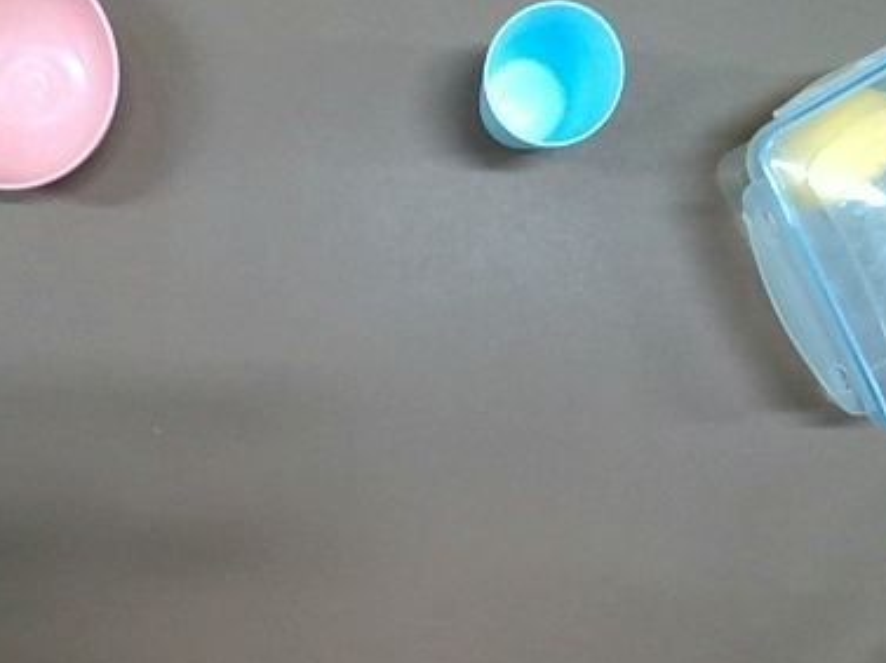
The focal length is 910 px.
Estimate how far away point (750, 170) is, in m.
0.51
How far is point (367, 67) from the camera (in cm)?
56.6
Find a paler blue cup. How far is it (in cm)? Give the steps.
Pixel: (551, 74)
Edges: (552, 1), (552, 146)
Apparent span = 146 - 1 = 145 px
Physical span ≈ 8.6 cm
Depth = focal length × physical span / apparent span = 910 × 8.6 / 145 = 54.0 cm
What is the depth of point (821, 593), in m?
0.62
